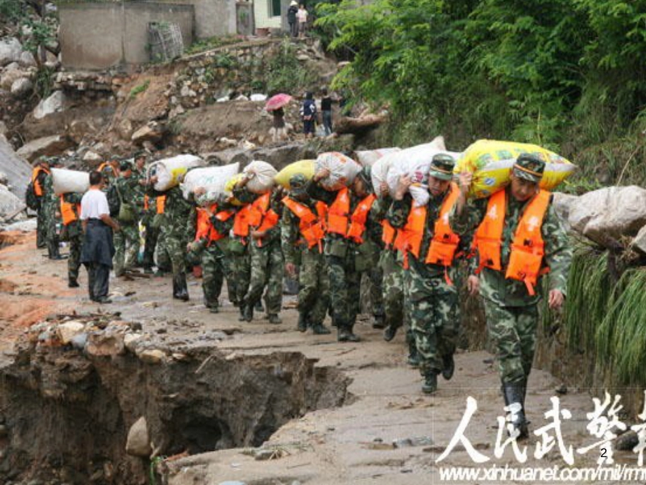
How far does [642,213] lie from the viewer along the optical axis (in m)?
8.48

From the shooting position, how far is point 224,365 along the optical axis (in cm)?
1169

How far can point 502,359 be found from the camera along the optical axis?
7762 mm

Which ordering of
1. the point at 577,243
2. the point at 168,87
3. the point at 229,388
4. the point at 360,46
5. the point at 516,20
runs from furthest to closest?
the point at 168,87
the point at 360,46
the point at 516,20
the point at 229,388
the point at 577,243

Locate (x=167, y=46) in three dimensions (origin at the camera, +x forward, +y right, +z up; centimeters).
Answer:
(3422, -471, 594)

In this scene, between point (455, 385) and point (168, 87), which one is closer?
point (455, 385)

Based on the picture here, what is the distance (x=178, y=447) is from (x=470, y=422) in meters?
5.12

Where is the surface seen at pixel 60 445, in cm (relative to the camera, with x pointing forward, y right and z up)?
(1394, -324, -250)

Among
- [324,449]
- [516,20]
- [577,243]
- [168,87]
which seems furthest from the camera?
[168,87]

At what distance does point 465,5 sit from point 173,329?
6169 millimetres

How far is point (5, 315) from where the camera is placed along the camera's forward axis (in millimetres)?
15891

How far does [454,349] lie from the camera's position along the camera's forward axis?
9.53 meters

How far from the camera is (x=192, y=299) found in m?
15.9

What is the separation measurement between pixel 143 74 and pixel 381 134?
17675 mm

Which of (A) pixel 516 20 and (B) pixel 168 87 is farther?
(B) pixel 168 87

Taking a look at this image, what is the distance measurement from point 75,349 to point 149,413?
1426 mm

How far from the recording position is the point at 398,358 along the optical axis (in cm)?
1103

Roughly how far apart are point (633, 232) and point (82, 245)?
8.84m

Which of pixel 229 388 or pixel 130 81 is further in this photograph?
pixel 130 81

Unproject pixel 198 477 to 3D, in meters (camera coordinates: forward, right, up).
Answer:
(7.50, -0.83, -1.56)

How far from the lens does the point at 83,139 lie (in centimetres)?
3350

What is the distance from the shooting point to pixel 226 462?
25.1 ft

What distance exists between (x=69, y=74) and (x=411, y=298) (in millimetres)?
26814
